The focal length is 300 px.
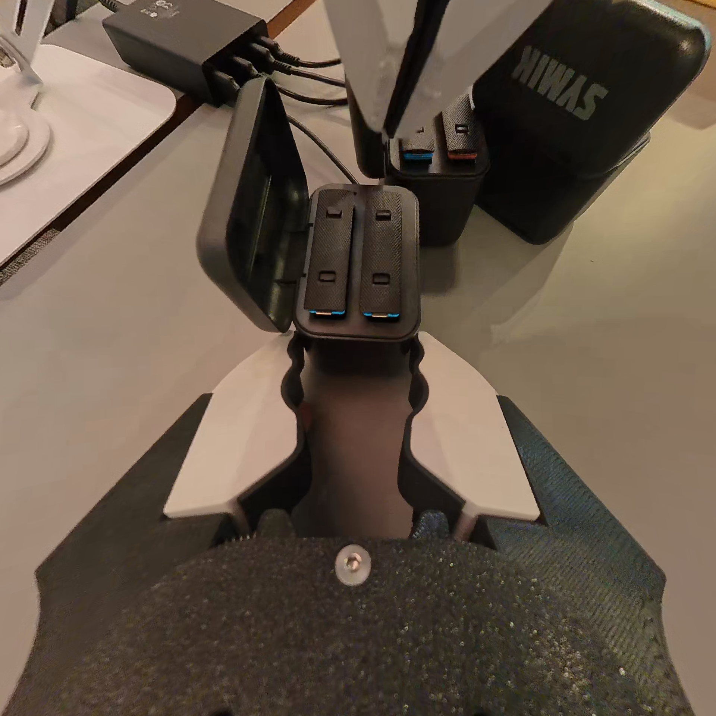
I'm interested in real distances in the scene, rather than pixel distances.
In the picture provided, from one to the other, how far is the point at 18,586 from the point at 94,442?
58 mm

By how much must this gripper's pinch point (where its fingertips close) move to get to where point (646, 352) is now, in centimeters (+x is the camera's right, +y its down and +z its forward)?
(15.2, 0.7, 1.3)

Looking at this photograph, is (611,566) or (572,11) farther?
(572,11)

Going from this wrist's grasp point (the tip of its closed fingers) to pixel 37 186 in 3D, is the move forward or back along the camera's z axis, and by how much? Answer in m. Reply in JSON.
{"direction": "forward", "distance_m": 0.050}

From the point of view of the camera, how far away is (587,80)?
0.113 meters

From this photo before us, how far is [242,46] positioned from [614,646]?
345 millimetres

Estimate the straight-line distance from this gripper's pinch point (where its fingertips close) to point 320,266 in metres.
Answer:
0.042

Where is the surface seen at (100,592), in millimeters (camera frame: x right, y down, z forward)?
(-41, 38, 48)

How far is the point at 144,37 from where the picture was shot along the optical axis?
21.3 centimetres

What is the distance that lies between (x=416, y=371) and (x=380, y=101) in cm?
7.2

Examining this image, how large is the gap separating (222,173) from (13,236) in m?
0.195

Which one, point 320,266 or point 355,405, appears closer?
point 320,266

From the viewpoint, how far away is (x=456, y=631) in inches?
1.67

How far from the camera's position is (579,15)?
0.106 metres

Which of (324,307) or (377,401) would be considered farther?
(377,401)

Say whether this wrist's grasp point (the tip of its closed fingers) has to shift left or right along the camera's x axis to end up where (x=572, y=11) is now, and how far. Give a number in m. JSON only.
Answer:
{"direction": "right", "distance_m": 0.077}

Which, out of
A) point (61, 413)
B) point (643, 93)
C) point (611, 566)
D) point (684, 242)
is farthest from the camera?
point (684, 242)

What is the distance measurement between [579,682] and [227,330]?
16.9cm

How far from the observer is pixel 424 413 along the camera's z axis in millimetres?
84

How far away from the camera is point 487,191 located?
6.99 inches

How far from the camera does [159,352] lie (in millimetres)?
158

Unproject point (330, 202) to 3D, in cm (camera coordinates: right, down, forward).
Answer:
(-1.1, -6.4, 12.4)

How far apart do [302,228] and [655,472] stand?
0.192 metres

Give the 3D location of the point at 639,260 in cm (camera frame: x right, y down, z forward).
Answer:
(16.6, -5.7, 17.7)

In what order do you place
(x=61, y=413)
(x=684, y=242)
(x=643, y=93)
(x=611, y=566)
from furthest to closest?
(x=684, y=242) > (x=61, y=413) > (x=643, y=93) > (x=611, y=566)

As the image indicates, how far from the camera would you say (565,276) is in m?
0.174

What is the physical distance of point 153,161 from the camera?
20.7 centimetres
